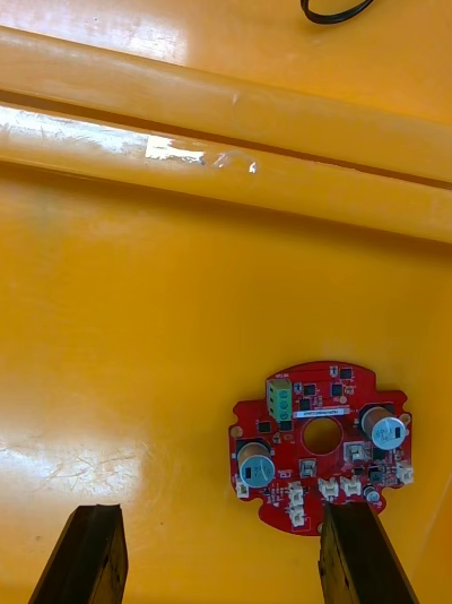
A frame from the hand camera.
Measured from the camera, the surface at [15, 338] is 202 millimeters away.
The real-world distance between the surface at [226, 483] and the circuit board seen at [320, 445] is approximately 53 millimeters.
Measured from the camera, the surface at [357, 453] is 218 millimeters away.
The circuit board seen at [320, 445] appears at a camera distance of 223 millimeters.
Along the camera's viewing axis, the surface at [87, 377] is 209 millimeters out.
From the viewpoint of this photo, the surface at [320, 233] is 197 millimeters away.
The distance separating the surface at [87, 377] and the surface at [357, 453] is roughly 137 millimeters.
